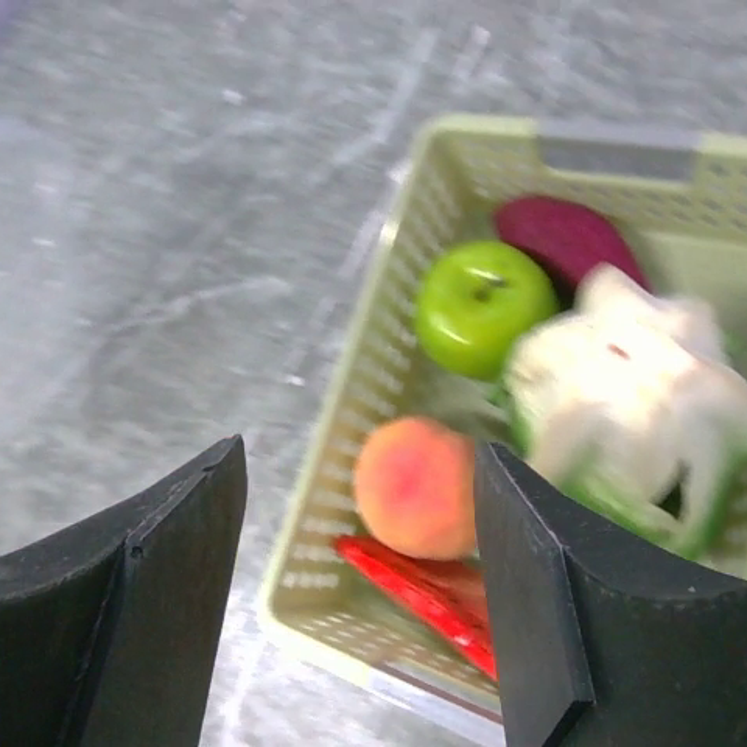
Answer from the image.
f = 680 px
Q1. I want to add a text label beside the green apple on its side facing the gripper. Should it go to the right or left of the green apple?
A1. left

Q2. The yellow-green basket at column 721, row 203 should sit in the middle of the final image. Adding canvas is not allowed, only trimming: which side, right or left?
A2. left

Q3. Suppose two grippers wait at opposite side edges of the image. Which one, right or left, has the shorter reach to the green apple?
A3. right

